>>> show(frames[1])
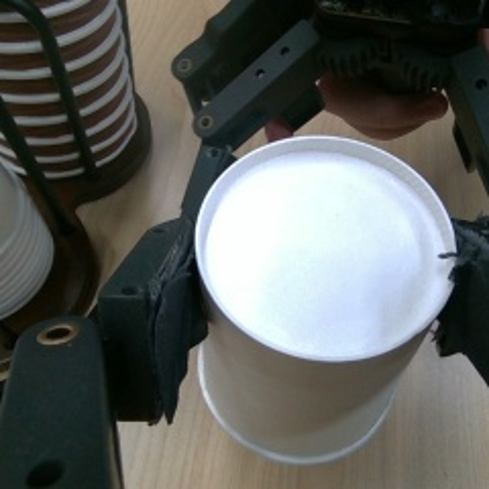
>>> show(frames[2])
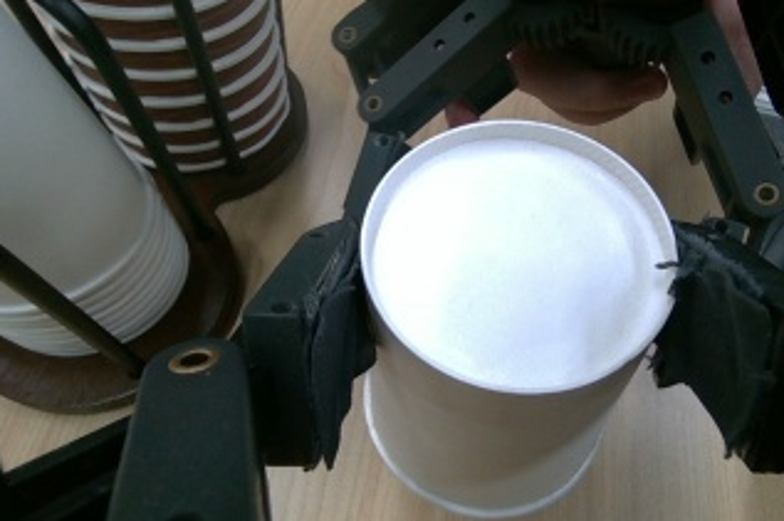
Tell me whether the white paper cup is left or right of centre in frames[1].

right

